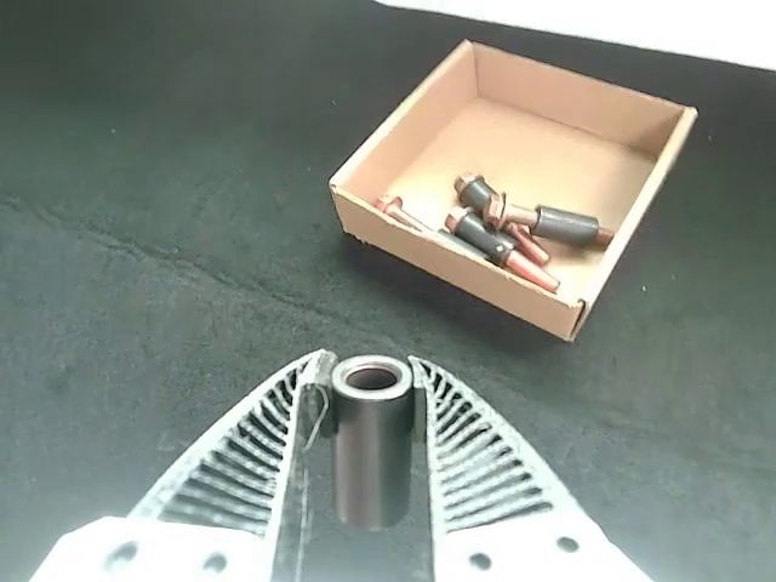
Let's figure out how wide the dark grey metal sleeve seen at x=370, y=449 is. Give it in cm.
Just about 1.8 centimetres.

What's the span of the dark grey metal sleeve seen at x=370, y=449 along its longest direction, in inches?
around 1.6 inches

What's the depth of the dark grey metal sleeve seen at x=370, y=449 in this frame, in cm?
Approximately 12.4 centimetres.

